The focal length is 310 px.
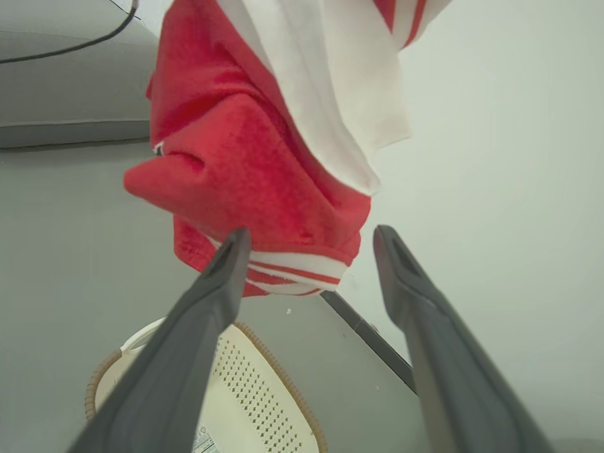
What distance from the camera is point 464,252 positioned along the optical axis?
529mm

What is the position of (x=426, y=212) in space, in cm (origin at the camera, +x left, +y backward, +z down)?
(-21.6, -55.4, -2.3)

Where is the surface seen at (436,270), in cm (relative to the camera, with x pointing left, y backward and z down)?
(-24.1, -56.0, 8.0)

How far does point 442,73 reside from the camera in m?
0.457

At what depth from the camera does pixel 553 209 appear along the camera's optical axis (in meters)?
0.434

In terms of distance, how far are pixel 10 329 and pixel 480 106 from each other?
2.346ft

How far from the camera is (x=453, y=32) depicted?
44.2 cm

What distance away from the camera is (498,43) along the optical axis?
436 millimetres

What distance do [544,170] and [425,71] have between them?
0.706 feet

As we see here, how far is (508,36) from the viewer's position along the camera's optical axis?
0.429 m

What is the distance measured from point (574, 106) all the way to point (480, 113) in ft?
0.360

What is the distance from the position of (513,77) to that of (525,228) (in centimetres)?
21.1

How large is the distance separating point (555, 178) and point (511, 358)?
0.288m

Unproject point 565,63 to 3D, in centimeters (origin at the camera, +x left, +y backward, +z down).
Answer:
(-32.7, -39.7, -20.2)

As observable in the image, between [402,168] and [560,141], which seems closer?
[560,141]

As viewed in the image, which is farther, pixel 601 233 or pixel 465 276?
pixel 465 276

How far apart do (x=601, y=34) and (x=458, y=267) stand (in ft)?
1.150

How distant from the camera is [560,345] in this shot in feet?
1.460

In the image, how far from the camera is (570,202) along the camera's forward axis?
0.421 metres

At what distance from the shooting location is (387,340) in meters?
0.596

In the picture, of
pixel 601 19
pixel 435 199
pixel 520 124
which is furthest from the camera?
pixel 435 199

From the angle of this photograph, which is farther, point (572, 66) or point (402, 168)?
point (402, 168)

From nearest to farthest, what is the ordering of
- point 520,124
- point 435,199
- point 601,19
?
1. point 601,19
2. point 520,124
3. point 435,199
